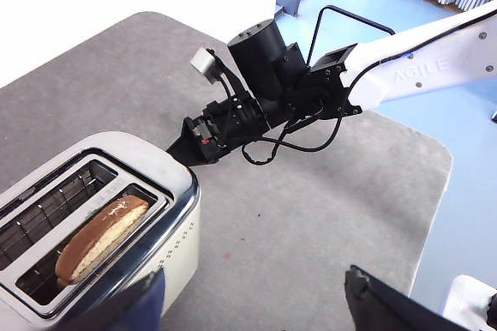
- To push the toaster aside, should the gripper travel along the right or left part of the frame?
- left
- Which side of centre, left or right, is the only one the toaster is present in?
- left
